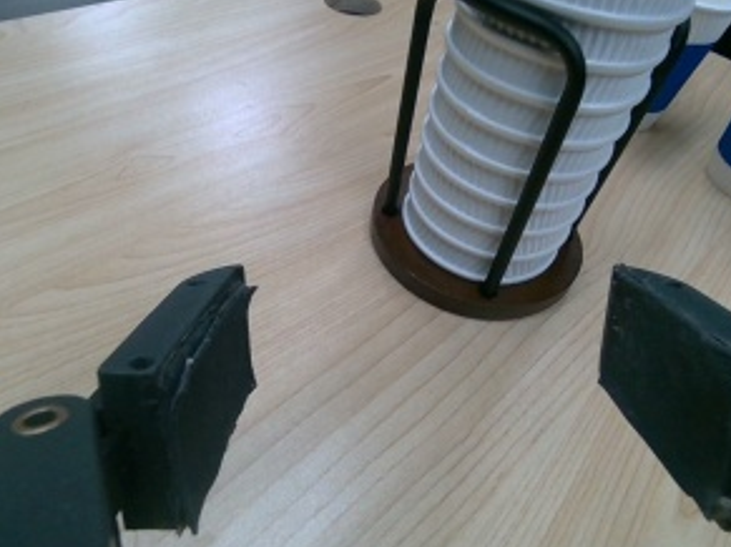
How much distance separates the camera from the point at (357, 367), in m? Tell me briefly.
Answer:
Relative to the camera, the point at (357, 367) sits at a depth of 0.222 m.
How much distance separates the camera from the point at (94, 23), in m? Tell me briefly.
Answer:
Relative to the camera, the point at (94, 23) sits at a depth of 0.377 m.
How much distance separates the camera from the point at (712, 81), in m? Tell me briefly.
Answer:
Relative to the camera, the point at (712, 81) sits at a depth of 0.459 m.
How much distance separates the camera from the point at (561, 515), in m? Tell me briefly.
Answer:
Relative to the camera, the point at (561, 515) sits at a depth of 0.192 m.
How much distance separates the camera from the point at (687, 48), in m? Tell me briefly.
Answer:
Relative to the camera, the point at (687, 48) sits at a depth of 0.333 m.
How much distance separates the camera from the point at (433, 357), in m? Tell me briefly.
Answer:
Relative to the camera, the point at (433, 357) sits at a depth of 0.230 m.
